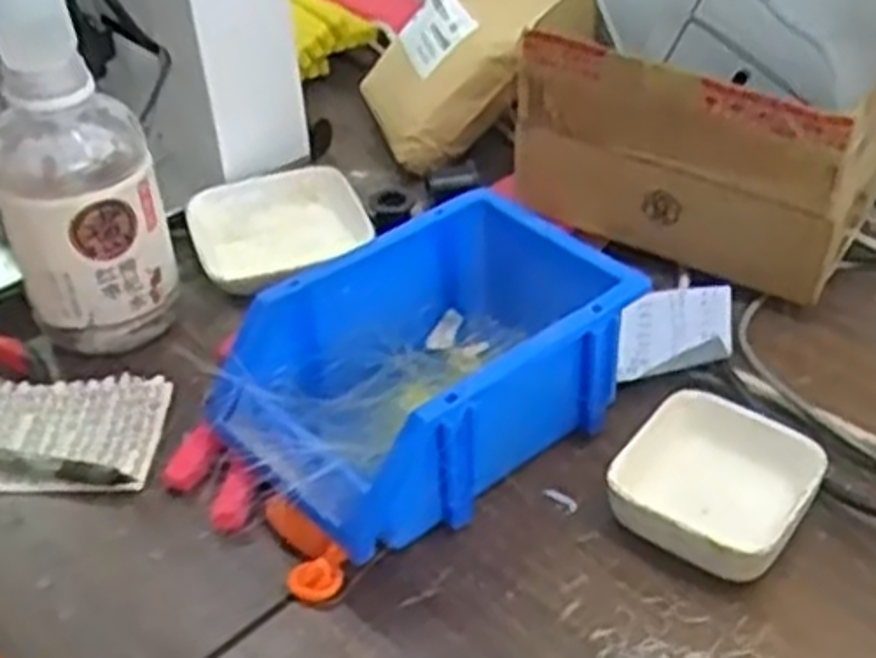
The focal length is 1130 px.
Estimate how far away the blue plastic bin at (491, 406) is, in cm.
55.0
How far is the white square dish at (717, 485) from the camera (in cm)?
51.8
